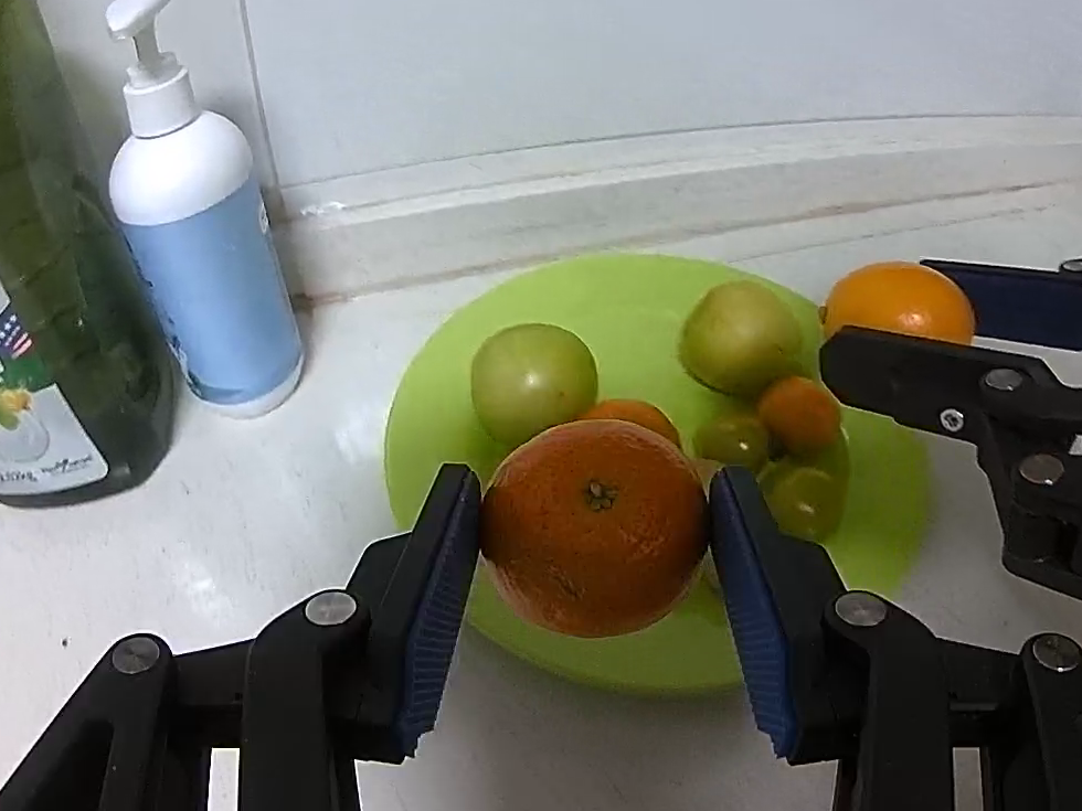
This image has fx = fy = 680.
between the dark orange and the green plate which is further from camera the green plate
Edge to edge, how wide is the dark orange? 1.6 inches
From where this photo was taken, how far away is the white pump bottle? 8.7 inches
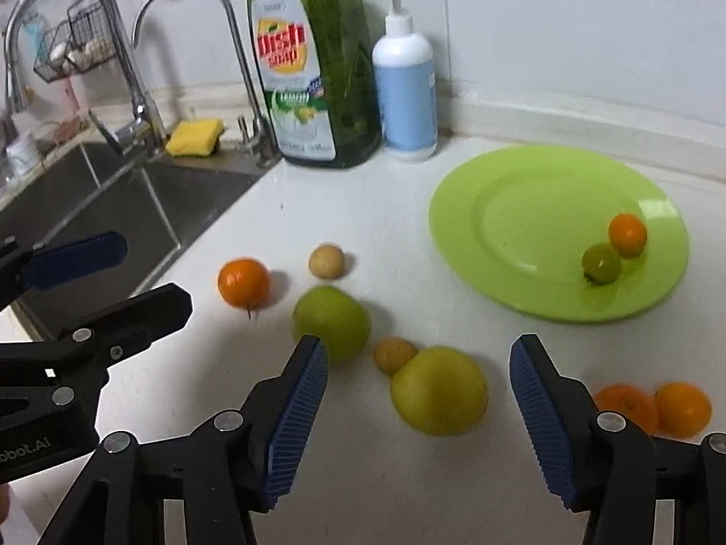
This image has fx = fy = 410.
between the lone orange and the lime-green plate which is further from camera the lime-green plate
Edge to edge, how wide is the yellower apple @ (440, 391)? 2.0 inches
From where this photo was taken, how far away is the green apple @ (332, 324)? 8.9 inches
